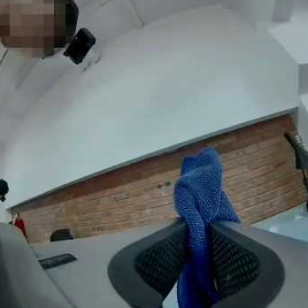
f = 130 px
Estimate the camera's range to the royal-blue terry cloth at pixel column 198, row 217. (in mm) 89 millimeters
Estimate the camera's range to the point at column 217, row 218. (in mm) 89 millimeters
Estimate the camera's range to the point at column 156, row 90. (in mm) 1049 millimeters
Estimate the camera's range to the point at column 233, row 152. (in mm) 814 millimeters
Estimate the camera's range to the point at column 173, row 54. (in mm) 1084 millimeters
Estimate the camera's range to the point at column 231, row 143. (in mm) 831 millimeters
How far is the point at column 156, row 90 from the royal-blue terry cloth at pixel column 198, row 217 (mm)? 1111 millimeters
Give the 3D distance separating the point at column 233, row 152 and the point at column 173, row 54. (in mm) 1049 millimeters
